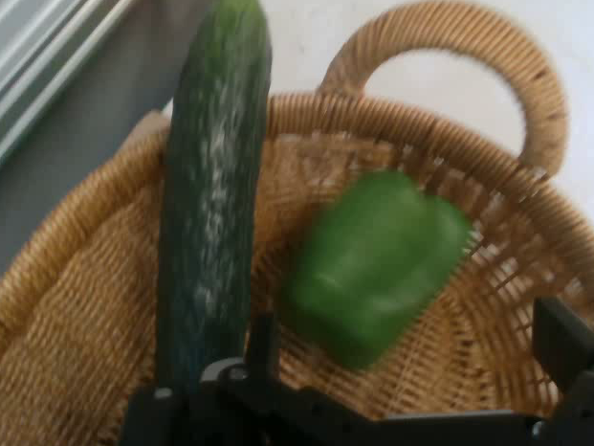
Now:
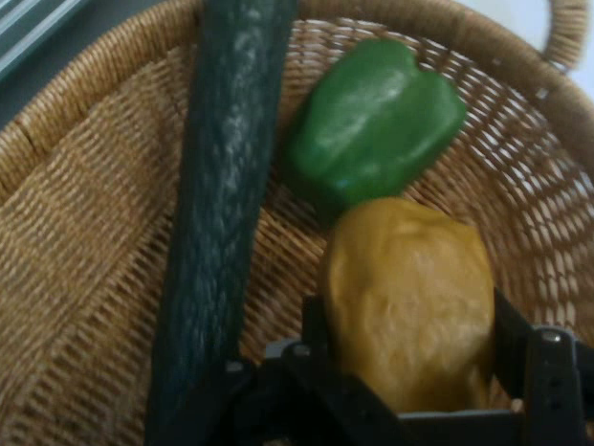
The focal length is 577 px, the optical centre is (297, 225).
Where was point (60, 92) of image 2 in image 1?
[28, 264]
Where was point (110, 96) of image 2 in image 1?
[80, 251]
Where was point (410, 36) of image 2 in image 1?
[382, 142]
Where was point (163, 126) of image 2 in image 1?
[140, 261]
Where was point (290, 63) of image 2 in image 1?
[263, 180]
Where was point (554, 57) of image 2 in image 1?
[533, 162]
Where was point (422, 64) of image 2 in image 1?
[398, 168]
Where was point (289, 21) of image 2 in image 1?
[251, 170]
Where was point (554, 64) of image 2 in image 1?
[533, 173]
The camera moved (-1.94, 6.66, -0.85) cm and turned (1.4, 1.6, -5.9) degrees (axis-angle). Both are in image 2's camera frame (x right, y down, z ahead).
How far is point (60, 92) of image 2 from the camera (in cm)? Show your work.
In image 1: (28, 264)
Lens distortion: small
With the camera's turn undone = (28, 264) rotated by (-1.4, -1.6, 5.9) degrees = (4, 250)
Parallax in y = 250 - 92 = 158 px
Pixels from centre = 250 - 225 = 25 px
Depth = (focal length * move down - pixels from centre * move ahead) / parallax = (577 * 6.66 - 25 * (-0.85)) / 158 = (3842.82 - (-21.25)) / 158 = 3864.07 / 158 = 24.5 cm
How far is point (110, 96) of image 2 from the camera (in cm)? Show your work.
In image 1: (80, 251)
Lens distortion: small
With the camera's turn undone = (80, 251) rotated by (-1.4, -1.6, 5.9) degrees = (59, 242)
Parallax in y = 242 - 96 = 146 px
Pixels from centre = 242 - 225 = 17 px
Depth = (focal length * move down - pixels from centre * move ahead) / parallax = (577 * 6.66 - 17 * (-0.85)) / 146 = (3842.82 - (-14.45)) / 146 = 3857.27 / 146 = 26.4 cm
